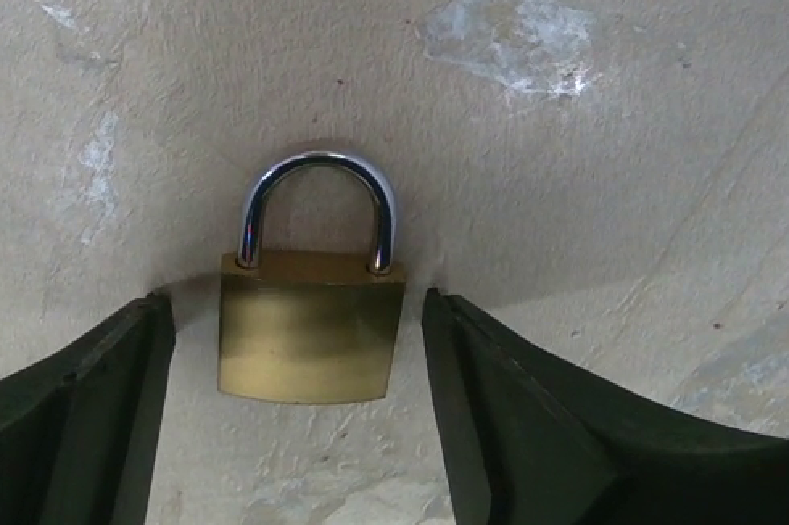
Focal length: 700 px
The width of the brass padlock is 3.7 cm.
Looking through the camera, the steel shackle is about 13.5 cm away.
The distance of the brass padlock at (x=308, y=300) from the steel shackle at (x=350, y=163) is about 2.9 cm.
